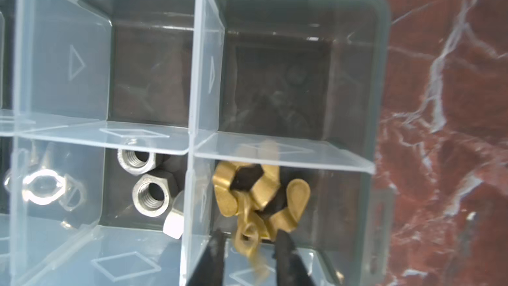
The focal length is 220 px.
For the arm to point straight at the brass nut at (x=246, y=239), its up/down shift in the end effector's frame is 3 cm down.
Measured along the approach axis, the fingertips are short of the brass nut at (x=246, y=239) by 2 cm.
